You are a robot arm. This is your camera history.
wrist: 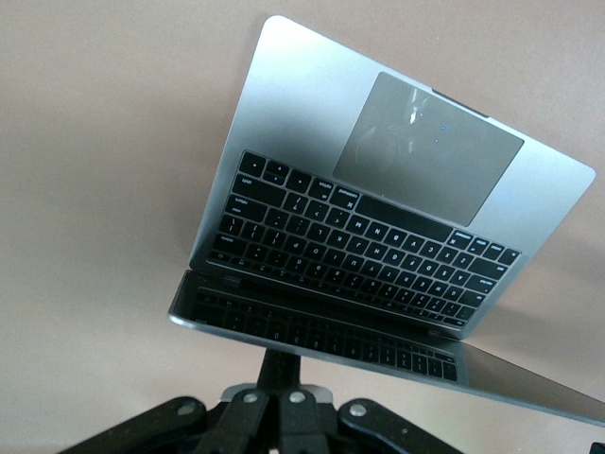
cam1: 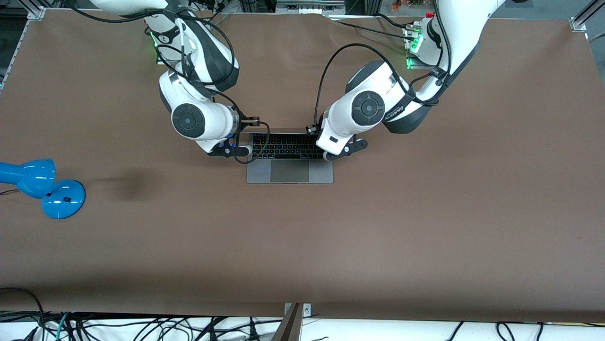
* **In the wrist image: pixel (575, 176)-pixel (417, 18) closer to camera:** pixel (417, 18)
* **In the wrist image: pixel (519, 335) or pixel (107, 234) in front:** pixel (107, 234)
